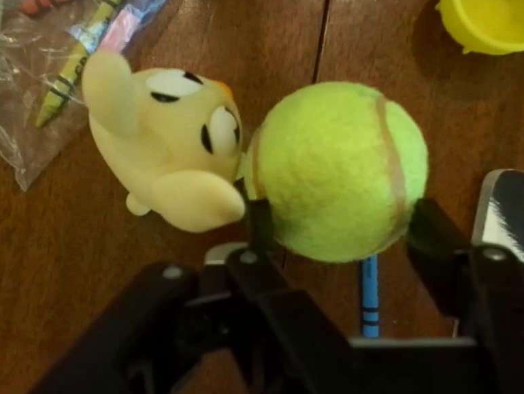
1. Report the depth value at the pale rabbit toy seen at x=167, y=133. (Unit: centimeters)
15.9 centimeters.
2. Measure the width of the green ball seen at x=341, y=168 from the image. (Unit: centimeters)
Something like 5.6 centimeters.
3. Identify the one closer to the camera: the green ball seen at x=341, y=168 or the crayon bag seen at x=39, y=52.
The green ball is closer.
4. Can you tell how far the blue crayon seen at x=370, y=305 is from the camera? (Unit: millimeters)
250 millimeters or so.
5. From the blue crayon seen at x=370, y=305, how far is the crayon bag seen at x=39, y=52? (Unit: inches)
About 8.1 inches apart.
